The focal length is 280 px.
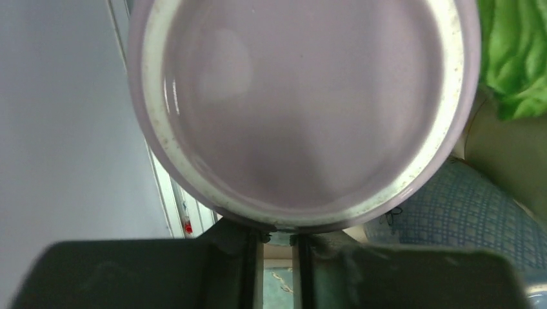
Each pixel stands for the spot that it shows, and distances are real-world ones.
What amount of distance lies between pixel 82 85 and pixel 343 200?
0.483 feet

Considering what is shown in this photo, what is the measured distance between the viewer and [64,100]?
0.136 metres

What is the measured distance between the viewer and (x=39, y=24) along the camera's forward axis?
124 millimetres

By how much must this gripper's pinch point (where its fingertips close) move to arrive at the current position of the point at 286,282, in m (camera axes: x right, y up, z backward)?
(0.005, -0.067, -0.039)

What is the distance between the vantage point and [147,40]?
0.079 m

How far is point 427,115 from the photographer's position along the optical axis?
0.276 feet

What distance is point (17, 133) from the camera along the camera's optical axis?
4.40 inches

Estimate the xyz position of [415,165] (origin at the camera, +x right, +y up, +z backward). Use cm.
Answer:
(4.2, -0.3, -8.4)

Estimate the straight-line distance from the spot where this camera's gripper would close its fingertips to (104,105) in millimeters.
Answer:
114

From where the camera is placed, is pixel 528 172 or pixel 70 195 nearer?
pixel 528 172

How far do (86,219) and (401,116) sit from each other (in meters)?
0.160

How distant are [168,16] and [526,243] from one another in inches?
5.28

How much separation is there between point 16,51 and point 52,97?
2.2cm

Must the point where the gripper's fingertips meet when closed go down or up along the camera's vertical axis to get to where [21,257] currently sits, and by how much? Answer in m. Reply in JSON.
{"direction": "down", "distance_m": 0.023}

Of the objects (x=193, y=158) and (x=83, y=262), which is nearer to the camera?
(x=83, y=262)

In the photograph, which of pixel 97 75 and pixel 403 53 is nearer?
pixel 403 53

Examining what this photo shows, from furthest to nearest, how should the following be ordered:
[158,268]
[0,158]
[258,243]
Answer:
[0,158] > [258,243] > [158,268]

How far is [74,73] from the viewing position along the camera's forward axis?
5.58 inches

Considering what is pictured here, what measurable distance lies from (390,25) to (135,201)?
187mm

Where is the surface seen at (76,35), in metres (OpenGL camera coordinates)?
(-0.105, 0.062, -0.143)

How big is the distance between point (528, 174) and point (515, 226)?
0.031 m

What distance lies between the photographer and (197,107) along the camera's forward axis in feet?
0.290

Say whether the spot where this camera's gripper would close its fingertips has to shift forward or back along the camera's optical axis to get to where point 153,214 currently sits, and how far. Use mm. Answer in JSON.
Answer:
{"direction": "forward", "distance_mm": 66}

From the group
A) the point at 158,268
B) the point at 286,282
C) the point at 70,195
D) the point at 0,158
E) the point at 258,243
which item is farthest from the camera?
the point at 286,282

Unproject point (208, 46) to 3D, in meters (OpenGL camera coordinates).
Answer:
(-0.021, 0.033, -0.084)

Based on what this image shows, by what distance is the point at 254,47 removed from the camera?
0.276 feet

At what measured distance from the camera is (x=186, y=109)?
0.088m
